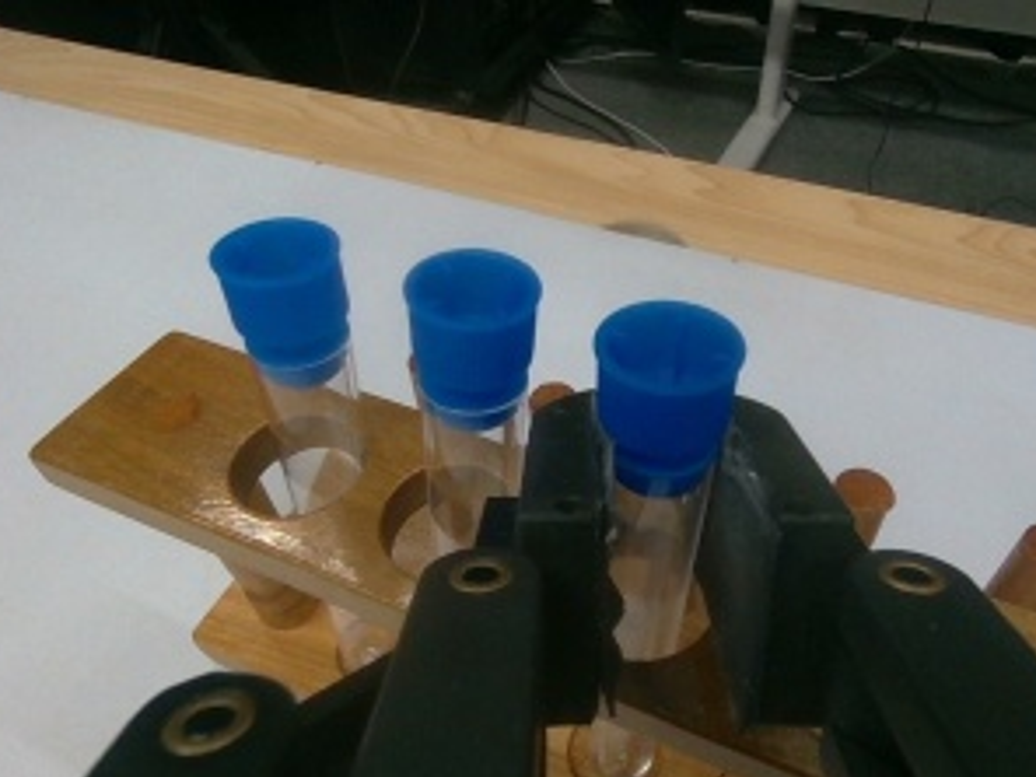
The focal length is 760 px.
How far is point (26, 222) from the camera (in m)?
0.332
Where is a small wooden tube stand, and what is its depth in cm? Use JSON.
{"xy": [152, 453], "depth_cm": 12.8}
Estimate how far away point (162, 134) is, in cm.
38.1
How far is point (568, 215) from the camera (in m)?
0.358
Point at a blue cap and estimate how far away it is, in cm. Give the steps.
Location: (666, 344)
Edges: (670, 302), (670, 495)
Span in pixels = 495 - 302 = 193 px
Real span ≈ 2.0 cm
Depth = focal length · real span / span in pixels = 760 · 2.0 / 193 = 7.9 cm
